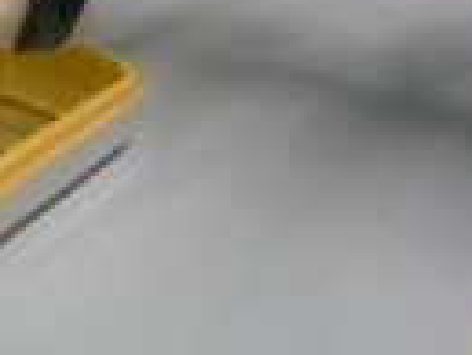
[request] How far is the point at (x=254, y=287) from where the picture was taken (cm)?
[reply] 28.9 cm
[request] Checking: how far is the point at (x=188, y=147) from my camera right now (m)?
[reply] 0.358 m
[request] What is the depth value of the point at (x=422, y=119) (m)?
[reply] 0.410 m
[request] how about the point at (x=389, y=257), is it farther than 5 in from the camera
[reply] yes
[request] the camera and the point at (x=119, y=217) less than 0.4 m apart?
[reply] yes
